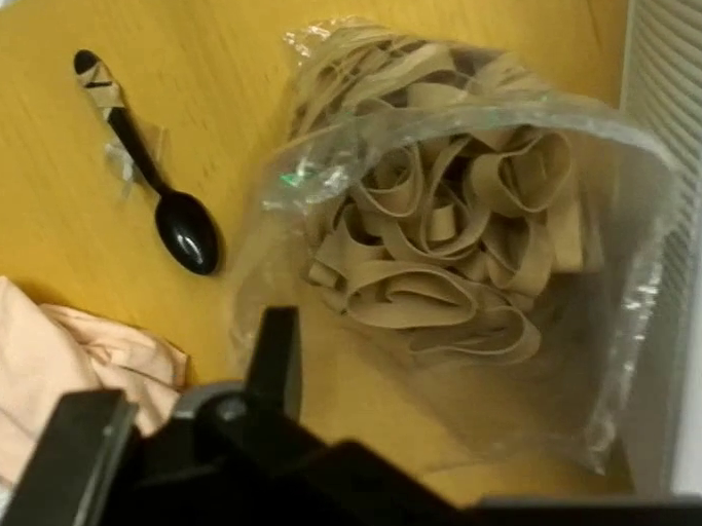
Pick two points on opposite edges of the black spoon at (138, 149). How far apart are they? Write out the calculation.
Physical size ≈ 15.7 cm
Opposite edges: (79, 50), (212, 271)
Size in pixels = √((212 − 79)² + (271 − 50)²) = 258 px
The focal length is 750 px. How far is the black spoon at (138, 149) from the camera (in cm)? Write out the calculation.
Distance = focal length × physical size ÷ size in pixels = 750 × 15.7 ÷ 258 = 45.6 cm
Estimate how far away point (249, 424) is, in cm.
11.1
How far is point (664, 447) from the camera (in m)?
0.320
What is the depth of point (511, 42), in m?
0.406
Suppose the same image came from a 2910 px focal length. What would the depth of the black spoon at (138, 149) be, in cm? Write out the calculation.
Distance = focal length × physical size ÷ size in pixels = 2910 × 15.7 ÷ 258 = 177.1 cm
